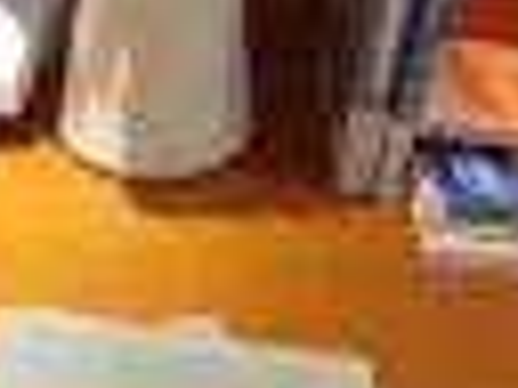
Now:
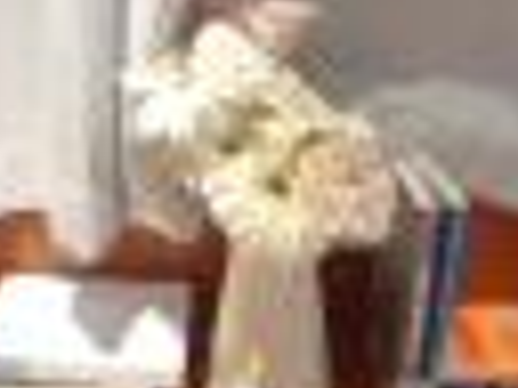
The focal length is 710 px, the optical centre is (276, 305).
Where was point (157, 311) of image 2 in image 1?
[6, 6]
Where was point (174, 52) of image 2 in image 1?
out of view
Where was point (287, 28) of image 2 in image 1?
out of view
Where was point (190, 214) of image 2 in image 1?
out of view
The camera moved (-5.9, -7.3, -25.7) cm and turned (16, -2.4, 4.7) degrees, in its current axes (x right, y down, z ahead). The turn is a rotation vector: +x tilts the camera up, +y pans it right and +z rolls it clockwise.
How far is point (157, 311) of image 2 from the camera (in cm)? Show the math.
In image 1: (6, 6)
Lens distortion: too large to triangulate
Estimated depth ~ 75.9 cm
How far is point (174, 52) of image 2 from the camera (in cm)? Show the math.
In image 1: out of view, so can't triangulate
Estimated depth ~ 56.2 cm
